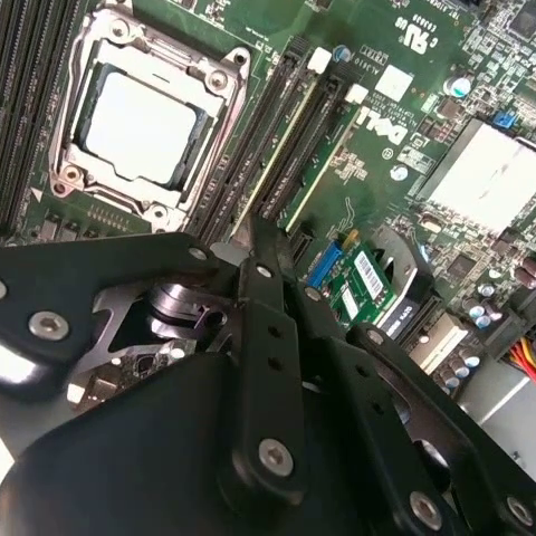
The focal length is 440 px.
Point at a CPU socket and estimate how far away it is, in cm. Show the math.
Pixel: (151, 108)
Opposite edges: (106, 201), (173, 39)
Size in pixels = sqrt((173 - 106)^2 + (201 - 39)^2) = 175 px
Actual size: about 8.2 cm
Depth = focal length * actual size / size in pixels = 440 * 8.2 / 175 = 20.6 cm
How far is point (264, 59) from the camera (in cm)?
19.6
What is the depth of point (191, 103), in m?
0.20
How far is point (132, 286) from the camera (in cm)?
9.9
